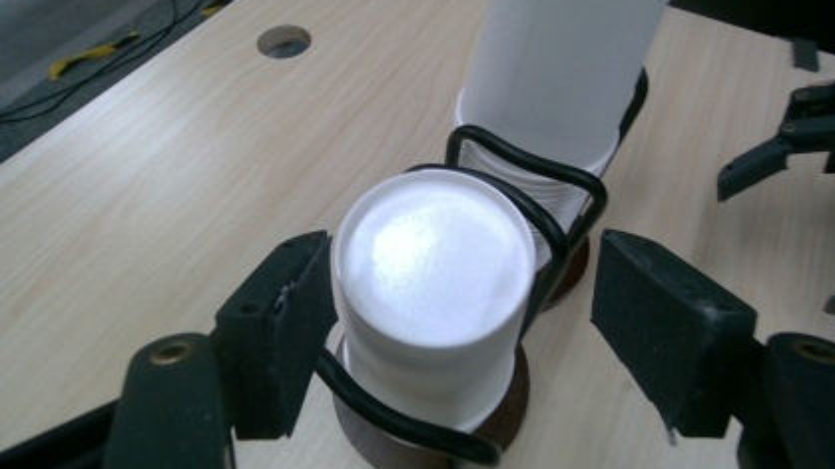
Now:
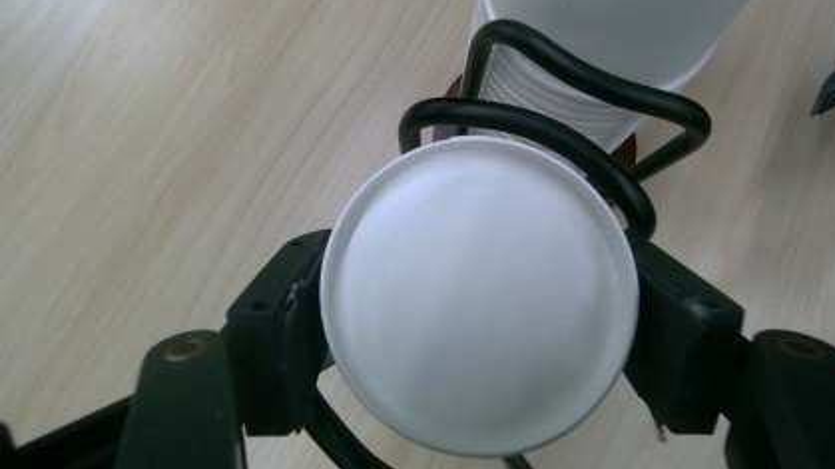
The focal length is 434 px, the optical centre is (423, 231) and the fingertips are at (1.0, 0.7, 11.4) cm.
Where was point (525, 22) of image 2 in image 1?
[482, 126]
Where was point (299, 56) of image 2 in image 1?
[322, 169]
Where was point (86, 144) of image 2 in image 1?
[140, 228]
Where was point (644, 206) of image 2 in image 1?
[560, 236]
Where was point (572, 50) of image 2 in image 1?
[515, 143]
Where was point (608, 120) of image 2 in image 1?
[548, 197]
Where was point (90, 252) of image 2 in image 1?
[125, 312]
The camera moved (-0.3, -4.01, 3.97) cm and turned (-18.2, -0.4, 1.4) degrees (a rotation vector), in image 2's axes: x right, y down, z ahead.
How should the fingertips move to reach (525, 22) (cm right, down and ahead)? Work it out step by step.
Same point in image 1: (482, 126)
Lens distortion: small
Corrected for the turn = (482, 126) rotated by (18.2, 0.4, -1.4) degrees = (489, -40)
Parallax in y = -40 - 22 = -62 px
Pixels from centre = -40 - 231 = -271 px
Depth = (focal length * move down - pixels from centre * move ahead) / parallax = (434 * (-4.01) - (-271) * 3.97) / (-62) = (-1740.34 - (-1075.87)) / (-62) = -664.47 / (-62) = 10.7 cm
Right of the camera = (x - centre x) * depth / focal length = (525 - 423) * 10.7 / 434 = 2.5 cm
Down from the camera = (y - centre y) * depth / focal length = (22 - 231) * 10.7 / 434 = -5.2 cm
Offset = (right, down, depth) - fingertips = (2.5, -5.2, 10.7) - (1.0, 0.7, 11.4) = (1.5, -5.9, -0.7) cm
Would the fingertips close on that exact spot? no
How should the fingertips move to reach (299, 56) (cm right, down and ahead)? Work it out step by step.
Same point in image 1: (322, 169)
Lens distortion: small
Corrected for the turn = (322, 169) rotated by (18.2, 0.4, -1.4) degrees = (312, 19)
Parallax in y = 19 - 56 = -37 px
Pixels from centre = 19 - 231 = -212 px
Depth = (focal length * move down - pixels from centre * move ahead) / parallax = (434 * (-4.01) - (-212) * 3.97) / (-37) = (-1740.34 - (-841.64)) / (-37) = -898.7 / (-37) = 24.3 cm
Right of the camera = (x - centre x) * depth / focal length = (299 - 423) * 24.3 / 434 = -6.9 cm
Down from the camera = (y - centre y) * depth / focal length = (56 - 231) * 24.3 / 434 = -9.8 cm
Offset = (right, down, depth) - fingertips = (-6.9, -9.8, 24.3) - (1.0, 0.7, 11.4) = (-7.9, -10.5, 12.9) cm
Would the fingertips close on that exact spot? no
